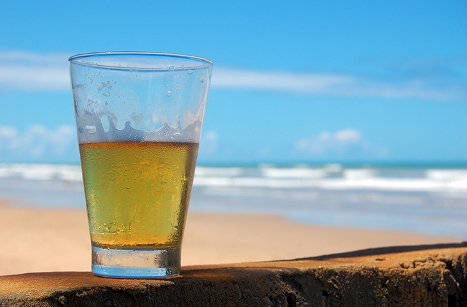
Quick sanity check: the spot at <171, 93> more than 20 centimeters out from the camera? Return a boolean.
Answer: True
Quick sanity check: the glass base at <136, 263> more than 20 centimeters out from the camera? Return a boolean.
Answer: True
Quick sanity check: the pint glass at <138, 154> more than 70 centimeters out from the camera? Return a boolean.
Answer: False
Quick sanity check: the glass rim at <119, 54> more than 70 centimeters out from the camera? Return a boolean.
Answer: False
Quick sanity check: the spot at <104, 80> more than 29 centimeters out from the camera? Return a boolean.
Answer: True
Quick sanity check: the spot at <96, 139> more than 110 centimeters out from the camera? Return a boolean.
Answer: False
